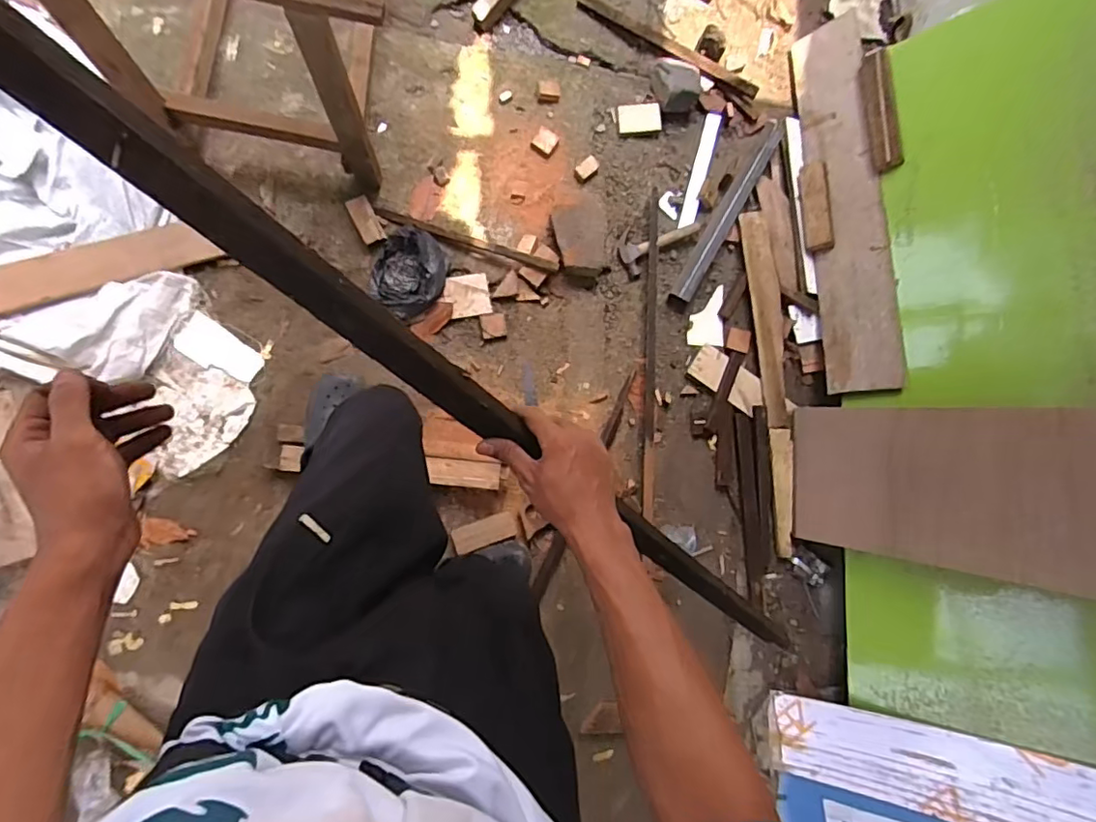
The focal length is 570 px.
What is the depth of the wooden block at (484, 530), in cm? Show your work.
Edge pixels: (452, 543), (518, 520)
Real size ~ 16.5 cm
Size in the image = sqrt((518 - 452)**2 + (543 - 520)**2) = 70 px
Distance = focal length * real size / size in the image = 570 * 16.5 / 70 = 134.4 cm
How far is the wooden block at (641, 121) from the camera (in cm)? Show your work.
Edge pixels: (616, 120), (661, 120)
Real size ~ 11.9 cm
Size in the image = 661 - 616 = 45 px
Distance = focal length * real size / size in the image = 570 * 11.9 / 45 = 150.7 cm
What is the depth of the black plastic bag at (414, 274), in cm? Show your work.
Edge pixels: (435, 239), (380, 303)
Real size ~ 20.0 cm
Size in the image = sqrt((435 - 380)**2 + (303 - 239)**2) = 84 px
Distance = focal length * real size / size in the image = 570 * 20.0 / 84 = 135.7 cm
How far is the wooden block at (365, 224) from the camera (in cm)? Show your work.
Edge pixels: (354, 197), (377, 243)
Real size ~ 12.5 cm
Size in the image = sqrt((377 - 354)**2 + (243 - 197)**2) = 51 px
Distance = focal length * real size / size in the image = 570 * 12.5 / 51 = 139.7 cm
